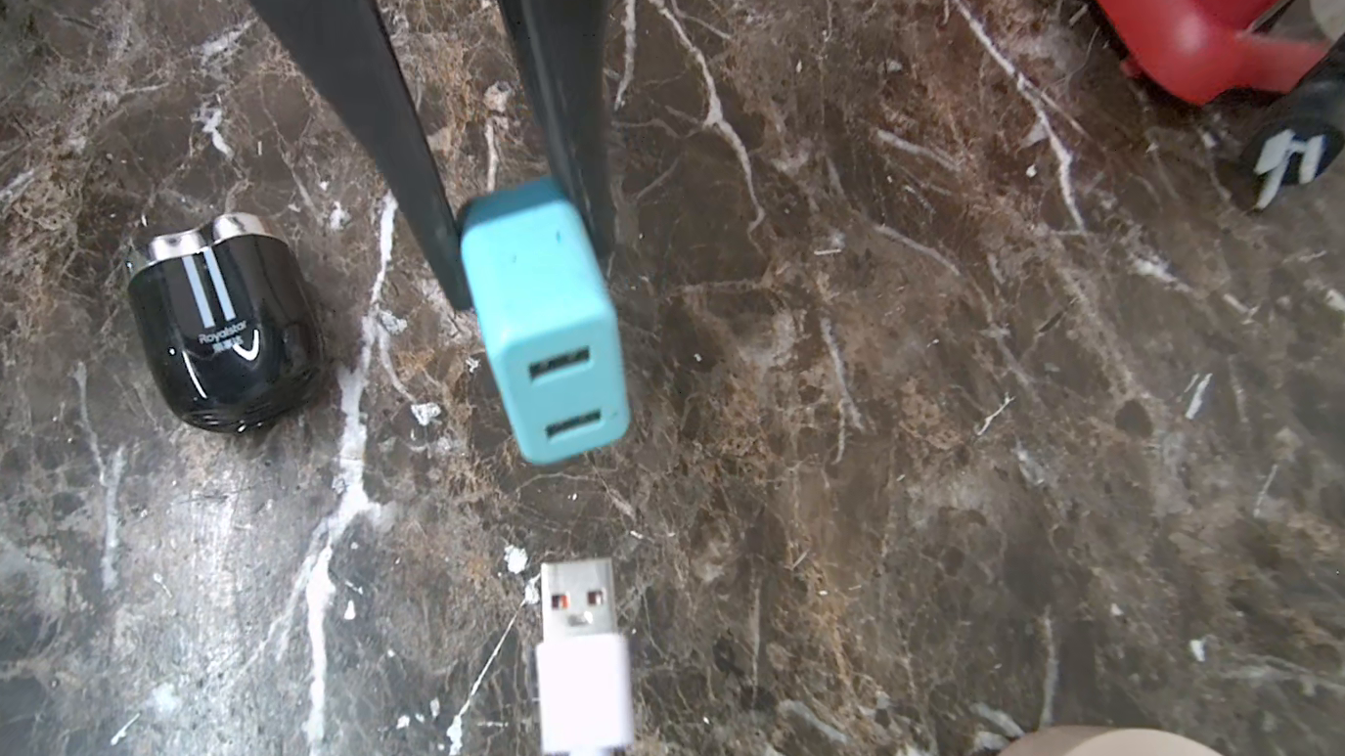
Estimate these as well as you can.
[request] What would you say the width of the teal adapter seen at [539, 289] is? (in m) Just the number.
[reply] 0.025
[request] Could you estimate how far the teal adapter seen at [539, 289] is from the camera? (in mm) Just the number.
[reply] 125
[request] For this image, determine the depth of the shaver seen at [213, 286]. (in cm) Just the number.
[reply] 22.3
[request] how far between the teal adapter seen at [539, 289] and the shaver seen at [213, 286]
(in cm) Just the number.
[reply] 15.6
